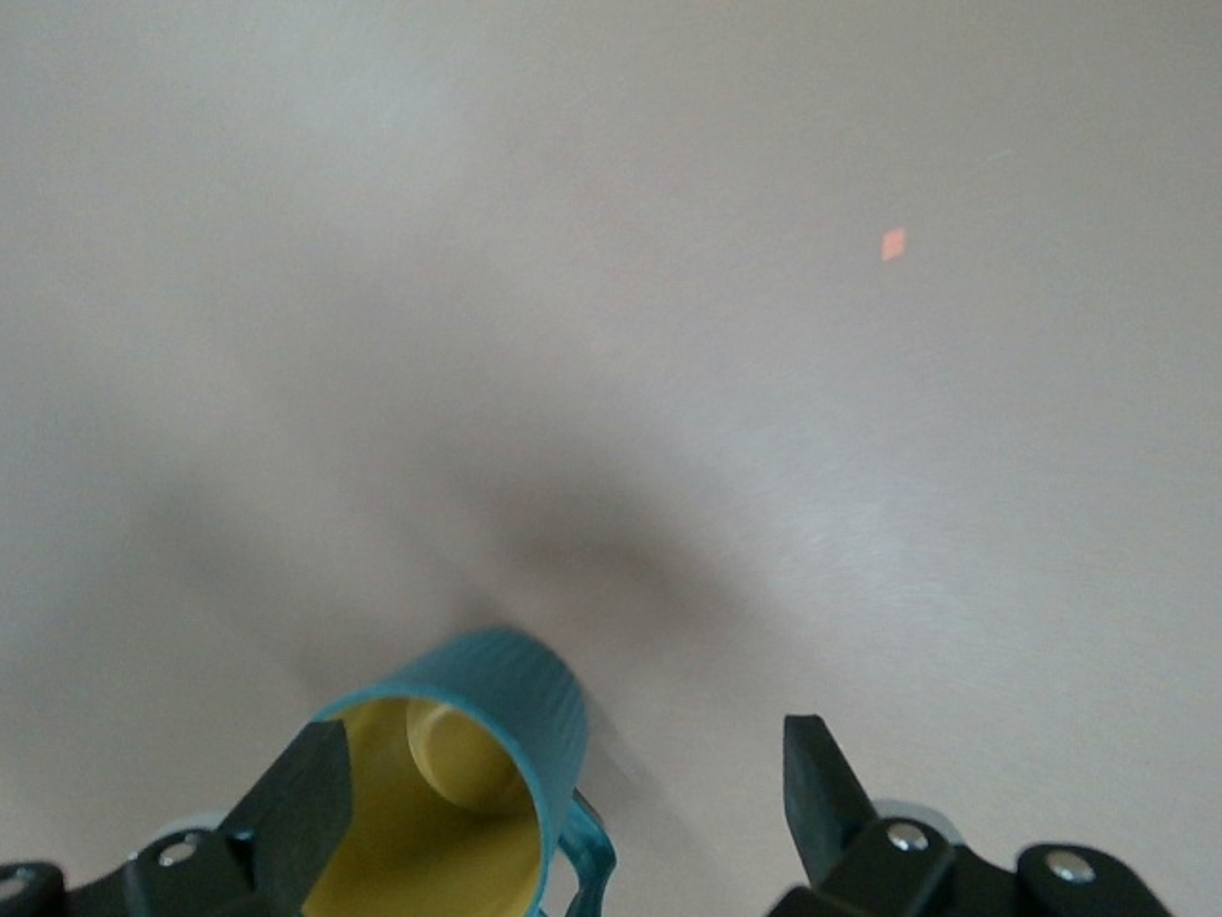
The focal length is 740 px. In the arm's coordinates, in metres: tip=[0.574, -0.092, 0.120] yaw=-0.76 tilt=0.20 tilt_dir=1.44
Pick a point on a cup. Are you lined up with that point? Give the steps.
Cup: at (464, 740)
Where the gripper would land: (623, 627)
Gap right in the image ≈ -0.061 m
Gap up in the image ≈ -0.042 m
Image right, in the arm's axes = (cos(yaw), sin(yaw)) = (cos(-0.76), sin(-0.76)) = (0.725, -0.689)
Image up, in the arm's axes = (-sin(yaw), cos(yaw)) = (0.689, 0.725)
Move = gap right · image right + gap up · image up = -0.061 · (0.725, -0.689) + (-0.042) · (0.689, 0.725) = (-0.073, 0.012) m
New position = tip + move = (0.574, -0.092) + (-0.073, 0.012) = (0.501, -0.080) m
Distance to move = √((-0.073)² + 0.012²) = 0.074 m
Lined up (within 0.02 m)? 0.074 ≥ 0.02, so no
